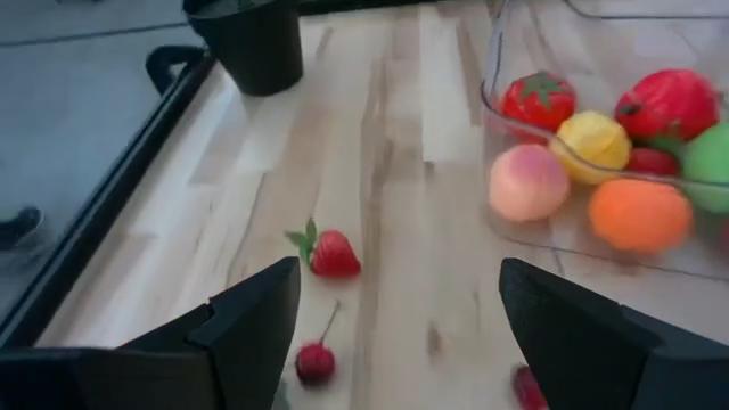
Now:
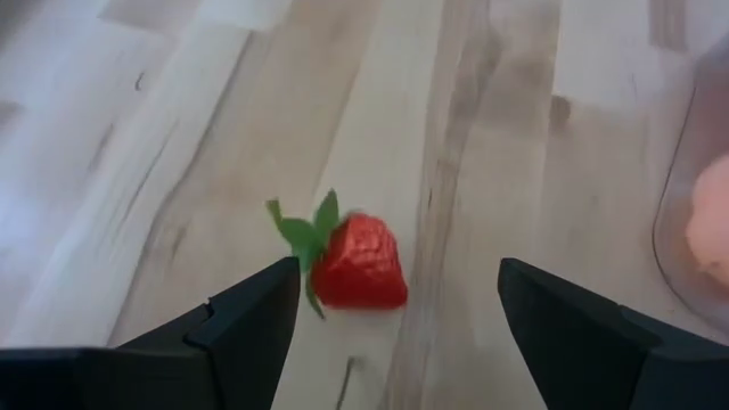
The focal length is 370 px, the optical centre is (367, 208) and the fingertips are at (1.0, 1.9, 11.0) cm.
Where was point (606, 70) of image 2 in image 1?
[450, 143]
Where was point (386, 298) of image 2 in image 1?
[349, 270]
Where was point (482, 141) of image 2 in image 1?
[390, 191]
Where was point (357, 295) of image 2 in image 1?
[333, 270]
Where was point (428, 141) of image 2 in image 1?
[362, 197]
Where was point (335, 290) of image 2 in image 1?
[321, 268]
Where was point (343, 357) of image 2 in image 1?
[332, 304]
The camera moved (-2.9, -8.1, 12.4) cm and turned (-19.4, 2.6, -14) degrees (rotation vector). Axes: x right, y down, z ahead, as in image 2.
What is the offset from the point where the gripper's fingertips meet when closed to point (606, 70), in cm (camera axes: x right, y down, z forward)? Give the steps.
In image 1: (450, 143)
Lens distortion: small
With the camera's turn undone = (450, 143) rotated by (19.4, -2.6, 14) degrees = (472, 27)
Disparity in x = 472 - 606 = -134 px
Pixels from centre = 472 - 367 = 105 px
Depth = (focal length × move right - pixels from centre × move ahead) / disparity = (370 × (-2.9) - 105 × 12.4) / (-134) = (-1073 - 1302) / (-134) = -2375 / (-134) = 17.7 cm
Right of the camera ≈ 11.6 cm
Down from the camera ≈ -6.7 cm
From the fingertips = (right, down, depth) - fingertips = (11.6, -6.7, 17.7) - (1.0, 1.9, 11.0) = (10.6, -8.6, 6.7) cm
Would the fingertips close on that exact spot? no
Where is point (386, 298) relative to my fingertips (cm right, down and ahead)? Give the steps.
In image 1: (349, 270)
Lens distortion: small
With the camera's turn undone = (349, 270) rotated by (19.4, -2.6, 14) degrees = (333, 136)
Disparity in y = 136 - 298 = -162 px
Pixels from centre = 136 - 208 = -72 px
Depth = (focal length × move down - pixels from centre × move ahead) / disparity = (370 × (-8.1) - (-72) × 12.4) / (-162) = (-2997 - (-892.8)) / (-162) = -2104.2 / (-162) = 13.0 cm
Right of the camera = (x - centre x) × depth / focal length = (386 - 367) × 13.0 / 370 = 0.7 cm
Down from the camera = (y - centre y) × depth / focal length = (298 - 208) × 13.0 / 370 = 3.2 cm
From the fingertips = (right, down, depth) - fingertips = (0.7, 3.2, 13.0) - (1.0, 1.9, 11.0) = (-0.3, 1.3, 2.0) cm
Would the fingertips close on that exact spot? no
